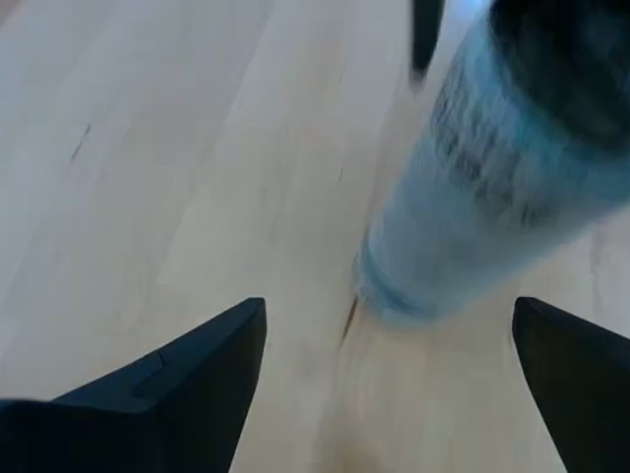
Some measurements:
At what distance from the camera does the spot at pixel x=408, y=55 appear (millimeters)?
294 millimeters.
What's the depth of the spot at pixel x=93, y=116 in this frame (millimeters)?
246 millimeters.
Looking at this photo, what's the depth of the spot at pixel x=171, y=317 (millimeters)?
208 millimeters.
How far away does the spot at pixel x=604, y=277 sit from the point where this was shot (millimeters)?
244 millimeters.
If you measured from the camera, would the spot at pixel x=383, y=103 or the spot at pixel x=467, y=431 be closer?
The spot at pixel x=467, y=431.
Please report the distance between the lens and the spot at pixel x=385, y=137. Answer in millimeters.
264 millimeters.
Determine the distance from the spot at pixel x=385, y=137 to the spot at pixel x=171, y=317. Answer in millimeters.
161 millimeters.
